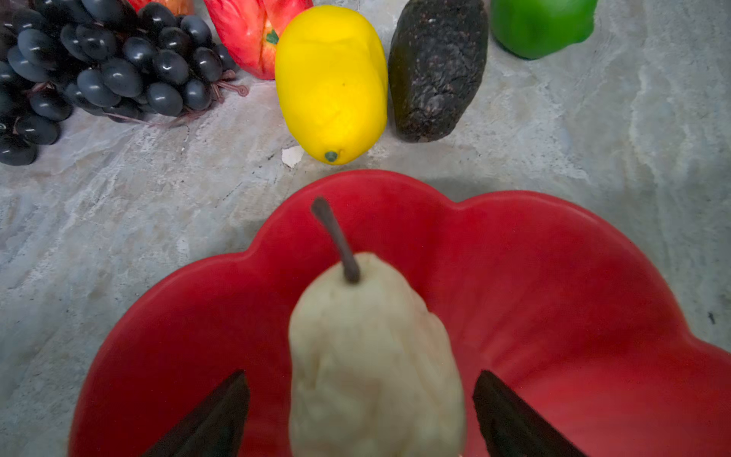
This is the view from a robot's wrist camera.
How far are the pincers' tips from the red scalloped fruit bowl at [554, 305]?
Roughly 9 cm.

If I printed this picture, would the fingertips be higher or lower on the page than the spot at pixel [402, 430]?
Higher.

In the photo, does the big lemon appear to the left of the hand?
Yep.

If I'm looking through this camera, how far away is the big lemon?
Roughly 12 cm.

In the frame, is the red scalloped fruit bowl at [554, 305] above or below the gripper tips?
Above.

